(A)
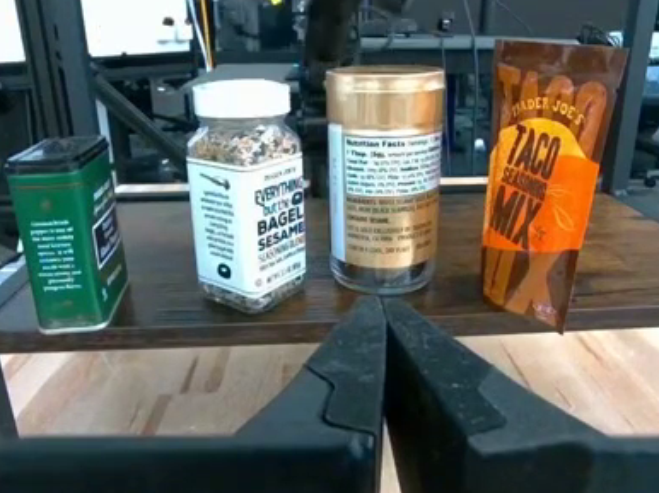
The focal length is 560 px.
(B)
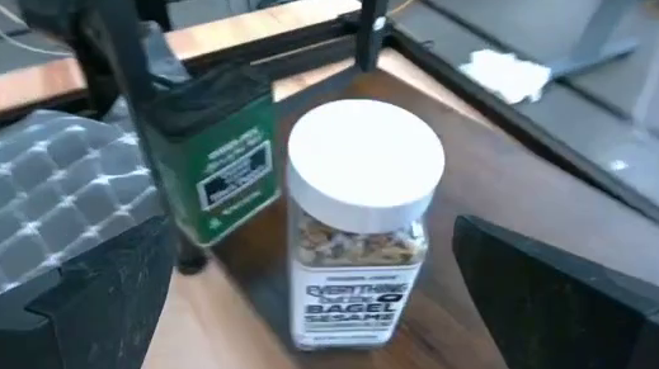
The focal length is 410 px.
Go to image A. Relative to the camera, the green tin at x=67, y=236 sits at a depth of 25.7 centimeters.
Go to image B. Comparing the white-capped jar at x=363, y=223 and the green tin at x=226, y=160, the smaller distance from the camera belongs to the white-capped jar.
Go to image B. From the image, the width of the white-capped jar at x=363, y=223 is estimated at 4.3 centimeters.
